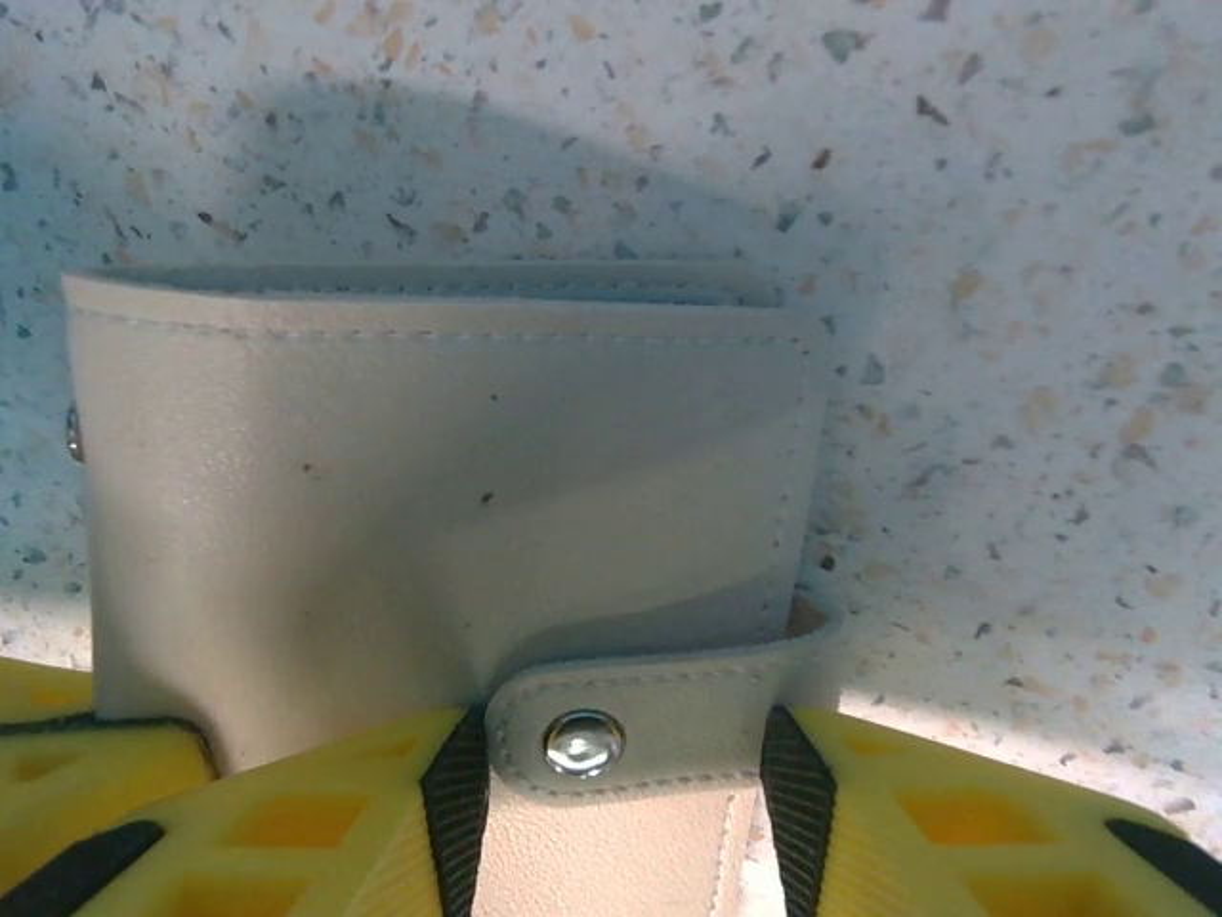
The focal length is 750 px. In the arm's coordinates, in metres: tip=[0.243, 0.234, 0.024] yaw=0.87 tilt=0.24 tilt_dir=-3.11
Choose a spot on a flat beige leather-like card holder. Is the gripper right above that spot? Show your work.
Flat beige leather-like card holder: at (440, 497)
Where the gripper would land: (624, 744)
Gap right in the image: about -0.018 m
Gap up in the image: about 0.033 m
Image right, in the arm's axes = (cos(yaw), sin(yaw)) = (cos(0.87), sin(0.87)) = (0.645, 0.764)
Image up, in the arm's axes = (-sin(yaw), cos(yaw)) = (-0.764, 0.645)
Move = gap right * image right + gap up * image up = -0.018 * (0.645, 0.764) + 0.033 * (-0.764, 0.645) = (-0.037, 0.008) m
Target = tip + move = (0.243, 0.234) + (-0.037, 0.008) = (0.206, 0.242) m
Distance to move = sqrt((-0.037)^2 + 0.008^2) = 0.038 m
Lined up (within 0.02 m)? 0.038 >= 0.02, so no
